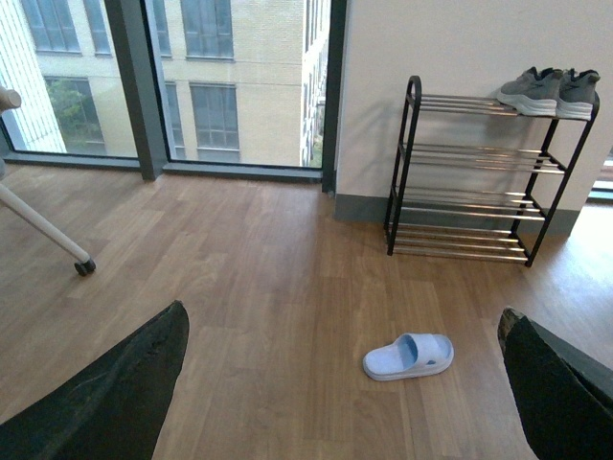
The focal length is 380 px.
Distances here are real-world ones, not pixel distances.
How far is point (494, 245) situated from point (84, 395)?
1.402m

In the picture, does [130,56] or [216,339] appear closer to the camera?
[216,339]

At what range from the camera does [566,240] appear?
133.6cm

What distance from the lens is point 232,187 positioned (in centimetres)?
161.1

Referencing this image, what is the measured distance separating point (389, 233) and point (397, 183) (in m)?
0.171

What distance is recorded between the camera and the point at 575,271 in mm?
1178

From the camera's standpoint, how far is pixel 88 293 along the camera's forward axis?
102.5cm

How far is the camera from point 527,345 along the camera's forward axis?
8.6 cm

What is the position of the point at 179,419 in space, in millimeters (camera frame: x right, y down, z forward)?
(-245, 356, 735)

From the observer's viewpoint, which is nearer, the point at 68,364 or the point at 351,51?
the point at 68,364

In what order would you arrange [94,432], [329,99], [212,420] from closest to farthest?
[94,432]
[212,420]
[329,99]

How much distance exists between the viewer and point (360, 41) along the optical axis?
1068mm

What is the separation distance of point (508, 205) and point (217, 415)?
3.681ft

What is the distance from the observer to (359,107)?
1.168 metres

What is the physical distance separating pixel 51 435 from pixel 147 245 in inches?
49.42

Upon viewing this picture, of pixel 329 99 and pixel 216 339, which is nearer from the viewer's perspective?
pixel 216 339

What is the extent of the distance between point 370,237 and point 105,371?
4.165 ft

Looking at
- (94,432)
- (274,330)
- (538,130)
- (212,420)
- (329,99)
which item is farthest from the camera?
(329,99)

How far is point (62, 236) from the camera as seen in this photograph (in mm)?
1058

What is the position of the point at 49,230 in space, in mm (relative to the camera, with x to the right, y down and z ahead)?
(-706, -13, 1042)

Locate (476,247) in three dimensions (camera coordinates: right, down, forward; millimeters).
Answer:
(570, 41, 1273)

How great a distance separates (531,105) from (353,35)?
1.651 feet

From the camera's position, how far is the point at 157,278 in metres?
1.088
